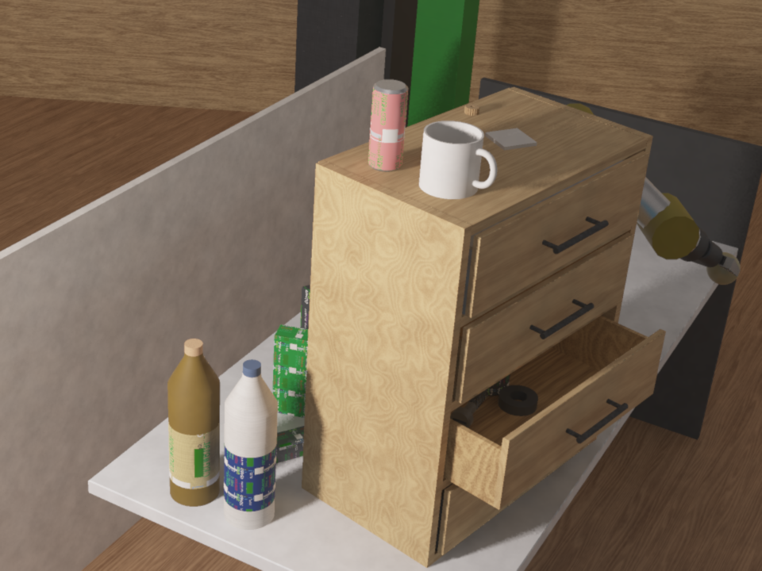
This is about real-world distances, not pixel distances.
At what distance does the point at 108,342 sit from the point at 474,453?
1.063 m

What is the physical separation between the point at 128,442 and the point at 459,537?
106.7 centimetres

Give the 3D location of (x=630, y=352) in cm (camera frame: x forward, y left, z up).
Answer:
(217.8, -42.8, -11.5)

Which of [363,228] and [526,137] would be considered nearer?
[363,228]

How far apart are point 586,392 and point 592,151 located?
395 millimetres

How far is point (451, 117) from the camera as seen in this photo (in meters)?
2.175

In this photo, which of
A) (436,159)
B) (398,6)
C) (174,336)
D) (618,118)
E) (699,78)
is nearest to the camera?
(436,159)

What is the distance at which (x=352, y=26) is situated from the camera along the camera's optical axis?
4.233 m

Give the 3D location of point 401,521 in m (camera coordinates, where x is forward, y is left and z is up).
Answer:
(2.131, -0.034, -0.396)

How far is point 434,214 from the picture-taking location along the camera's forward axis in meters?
1.845

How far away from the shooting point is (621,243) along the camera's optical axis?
7.214ft

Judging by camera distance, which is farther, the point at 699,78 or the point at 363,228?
the point at 699,78

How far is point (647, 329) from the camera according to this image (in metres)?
2.855

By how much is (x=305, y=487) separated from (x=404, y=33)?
99.03 inches

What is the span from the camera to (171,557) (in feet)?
9.771

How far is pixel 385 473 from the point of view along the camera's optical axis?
2.115 metres

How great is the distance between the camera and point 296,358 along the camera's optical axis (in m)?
2.411
